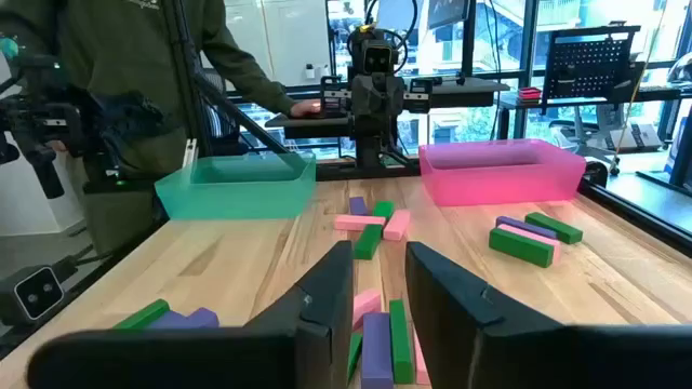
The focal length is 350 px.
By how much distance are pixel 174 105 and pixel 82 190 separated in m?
0.287

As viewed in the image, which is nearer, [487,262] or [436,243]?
[487,262]

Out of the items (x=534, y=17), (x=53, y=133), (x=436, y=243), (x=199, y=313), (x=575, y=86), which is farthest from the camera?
(x=534, y=17)

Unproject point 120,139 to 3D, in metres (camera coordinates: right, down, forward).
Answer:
(-0.513, -0.121, 0.766)

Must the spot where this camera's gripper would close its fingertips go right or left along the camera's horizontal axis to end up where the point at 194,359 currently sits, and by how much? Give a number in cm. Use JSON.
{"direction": "left", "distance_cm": 2.7}

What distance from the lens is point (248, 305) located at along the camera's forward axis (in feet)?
1.243

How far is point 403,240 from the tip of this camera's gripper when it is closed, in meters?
0.392

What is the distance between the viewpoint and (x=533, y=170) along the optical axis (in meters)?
0.566

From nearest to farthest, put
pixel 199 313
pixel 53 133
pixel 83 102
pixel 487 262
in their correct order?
1. pixel 199 313
2. pixel 487 262
3. pixel 53 133
4. pixel 83 102

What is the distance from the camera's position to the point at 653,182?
9.386 ft

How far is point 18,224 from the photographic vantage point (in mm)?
2613

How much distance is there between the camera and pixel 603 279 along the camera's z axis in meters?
0.384

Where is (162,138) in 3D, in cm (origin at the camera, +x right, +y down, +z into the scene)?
(-42.8, -12.5, 78.3)

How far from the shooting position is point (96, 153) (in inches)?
30.12

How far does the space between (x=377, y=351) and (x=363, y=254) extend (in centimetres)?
16.9

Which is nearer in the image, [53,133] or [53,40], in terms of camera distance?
[53,133]

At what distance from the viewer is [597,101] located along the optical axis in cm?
215.1

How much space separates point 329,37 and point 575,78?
1.914 meters

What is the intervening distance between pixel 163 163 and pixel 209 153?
0.419 ft

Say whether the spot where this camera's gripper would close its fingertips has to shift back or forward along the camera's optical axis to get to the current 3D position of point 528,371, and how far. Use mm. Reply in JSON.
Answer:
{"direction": "back", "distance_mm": 62}

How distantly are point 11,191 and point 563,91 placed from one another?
384.7cm

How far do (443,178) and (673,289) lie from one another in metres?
0.308

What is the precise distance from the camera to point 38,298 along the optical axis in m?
0.359

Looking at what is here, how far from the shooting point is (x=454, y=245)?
473mm

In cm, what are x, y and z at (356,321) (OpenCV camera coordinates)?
(0.2, 12.0, 33.2)

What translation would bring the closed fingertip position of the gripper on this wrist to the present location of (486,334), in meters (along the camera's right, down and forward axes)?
(0.012, 0.005, -0.051)

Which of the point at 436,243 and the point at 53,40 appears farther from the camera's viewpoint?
the point at 53,40
